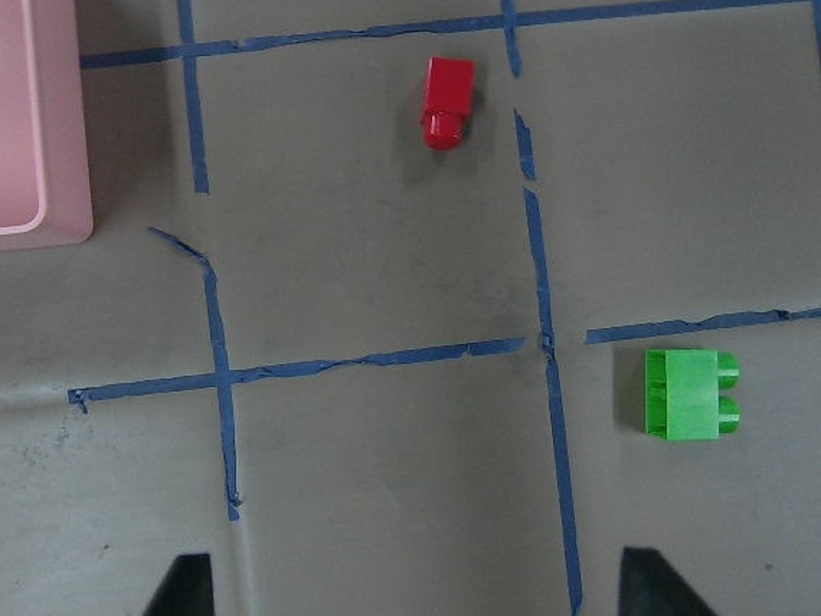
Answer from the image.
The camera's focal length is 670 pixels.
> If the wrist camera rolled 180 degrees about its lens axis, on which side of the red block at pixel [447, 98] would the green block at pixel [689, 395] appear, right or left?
left
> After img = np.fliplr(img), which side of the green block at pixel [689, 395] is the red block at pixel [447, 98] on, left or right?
right
